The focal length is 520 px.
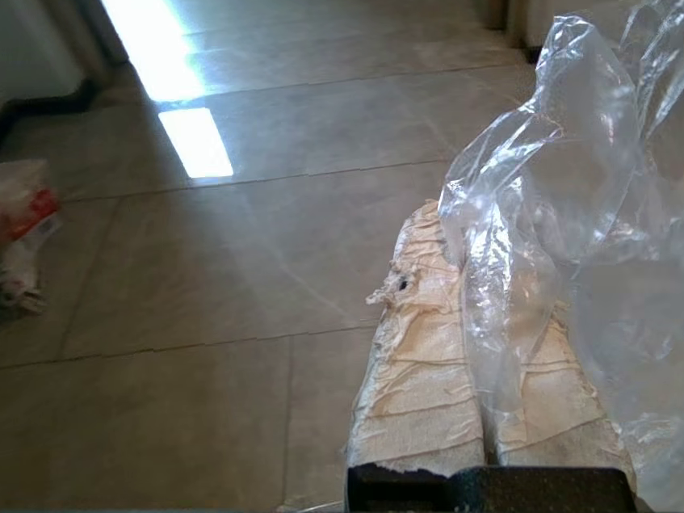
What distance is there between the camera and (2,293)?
1.01m

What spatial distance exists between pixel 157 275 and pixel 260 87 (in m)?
0.63

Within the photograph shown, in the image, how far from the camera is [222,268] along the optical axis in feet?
3.37

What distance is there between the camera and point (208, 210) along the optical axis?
113.7 cm

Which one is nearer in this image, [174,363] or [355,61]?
[174,363]

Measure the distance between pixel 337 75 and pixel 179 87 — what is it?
1.415ft

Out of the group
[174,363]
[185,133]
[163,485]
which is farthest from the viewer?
[185,133]

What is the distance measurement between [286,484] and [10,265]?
0.67m

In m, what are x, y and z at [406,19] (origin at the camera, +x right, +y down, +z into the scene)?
(0.198, -0.721, 1.573)

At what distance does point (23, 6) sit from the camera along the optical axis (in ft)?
4.26

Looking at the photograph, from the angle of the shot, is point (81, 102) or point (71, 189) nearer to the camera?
point (71, 189)

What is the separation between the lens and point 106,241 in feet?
3.69

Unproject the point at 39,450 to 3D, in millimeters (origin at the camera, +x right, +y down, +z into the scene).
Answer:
(-444, 288, 847)

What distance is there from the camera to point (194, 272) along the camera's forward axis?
40.61 inches

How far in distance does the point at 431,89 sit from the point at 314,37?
465 millimetres

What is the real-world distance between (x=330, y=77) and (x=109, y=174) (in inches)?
23.41

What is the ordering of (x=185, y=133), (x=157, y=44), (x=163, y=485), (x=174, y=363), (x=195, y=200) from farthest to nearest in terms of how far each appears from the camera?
(x=157, y=44), (x=185, y=133), (x=195, y=200), (x=174, y=363), (x=163, y=485)

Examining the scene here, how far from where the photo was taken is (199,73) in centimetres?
152.4

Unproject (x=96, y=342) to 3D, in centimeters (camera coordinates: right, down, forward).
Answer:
(-41.5, 14.6, 96.3)

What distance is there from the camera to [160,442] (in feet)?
2.69

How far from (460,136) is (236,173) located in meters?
0.51

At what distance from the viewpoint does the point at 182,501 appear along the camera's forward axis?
753 millimetres

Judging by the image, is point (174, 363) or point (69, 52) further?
point (69, 52)
